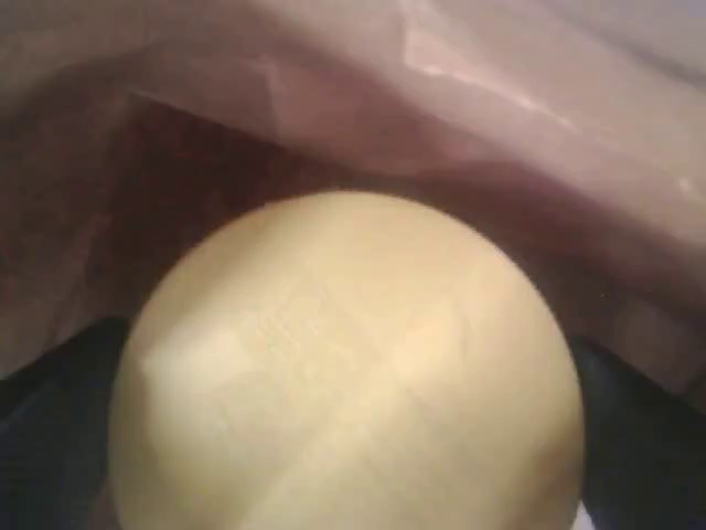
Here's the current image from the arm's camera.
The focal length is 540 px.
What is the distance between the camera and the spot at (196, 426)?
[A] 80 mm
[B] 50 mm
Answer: A
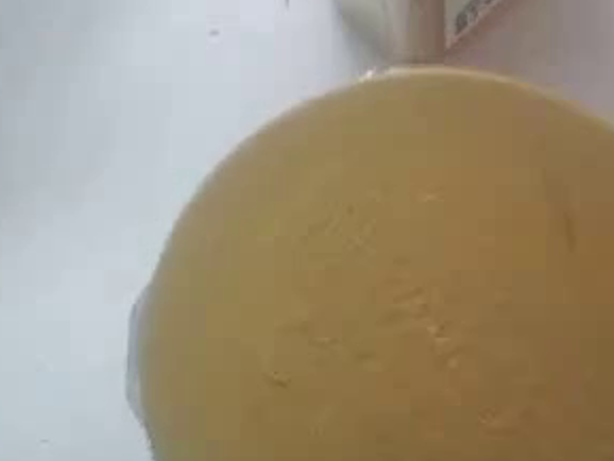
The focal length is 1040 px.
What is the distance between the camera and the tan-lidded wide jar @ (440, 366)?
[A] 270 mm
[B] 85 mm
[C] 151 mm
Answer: C
